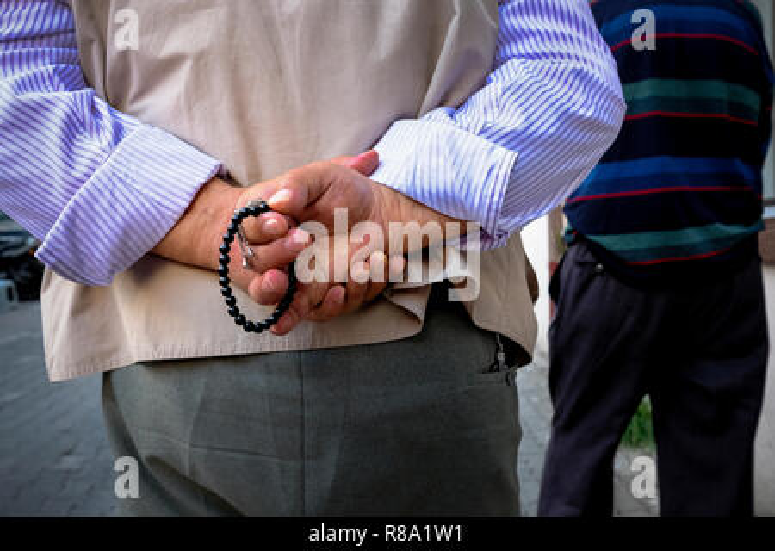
The z-distance from the camera to the shirt cuff near (126, 207) is 76 centimetres.
In this image, the depth of the gray trousers near (324, 431) is roughly 78 centimetres.
From where the picture was taken, the dark trousers near (663, 367) is about 144 centimetres away.
The depth of the beaded bracelet strand is 73 centimetres.
A string stretched from the dark trousers near (663, 367) to the gray trousers near (324, 431) would measure 84 centimetres.
The spot at (675, 42) has a depth from the camera of 130 centimetres.
